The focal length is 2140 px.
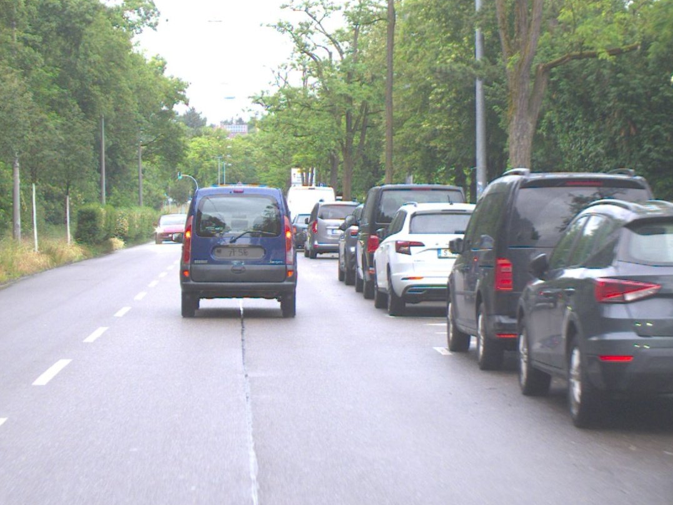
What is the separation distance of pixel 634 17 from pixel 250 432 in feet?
105

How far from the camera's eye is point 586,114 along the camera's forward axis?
153ft

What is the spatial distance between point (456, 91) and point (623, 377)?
187 feet

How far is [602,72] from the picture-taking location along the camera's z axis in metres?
45.0

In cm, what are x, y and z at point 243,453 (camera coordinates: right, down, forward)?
(-57, 122, 1307)

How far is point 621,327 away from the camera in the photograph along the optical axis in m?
13.9

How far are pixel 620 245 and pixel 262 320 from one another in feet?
48.5

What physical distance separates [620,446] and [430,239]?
634 inches

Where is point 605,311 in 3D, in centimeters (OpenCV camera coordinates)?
(174, 38, 1401)

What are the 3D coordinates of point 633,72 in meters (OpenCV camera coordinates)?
(5.86, -3.54, 42.51)

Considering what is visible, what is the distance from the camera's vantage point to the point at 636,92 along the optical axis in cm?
4228

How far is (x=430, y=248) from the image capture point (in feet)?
97.9

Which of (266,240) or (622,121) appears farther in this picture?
(622,121)

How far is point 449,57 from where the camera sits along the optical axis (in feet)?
244

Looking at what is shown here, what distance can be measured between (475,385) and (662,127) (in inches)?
990

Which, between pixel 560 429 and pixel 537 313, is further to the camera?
pixel 537 313

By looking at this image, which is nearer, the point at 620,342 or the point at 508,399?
the point at 620,342

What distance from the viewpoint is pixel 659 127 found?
42.8 metres

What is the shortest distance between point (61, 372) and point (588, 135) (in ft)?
94.1

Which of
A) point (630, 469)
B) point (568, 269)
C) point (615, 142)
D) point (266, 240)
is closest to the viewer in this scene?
point (630, 469)

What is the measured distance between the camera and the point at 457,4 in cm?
7184

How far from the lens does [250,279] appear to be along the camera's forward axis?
2884 cm

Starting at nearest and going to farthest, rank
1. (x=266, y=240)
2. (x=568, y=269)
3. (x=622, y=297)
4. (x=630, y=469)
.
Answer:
(x=630, y=469), (x=622, y=297), (x=568, y=269), (x=266, y=240)
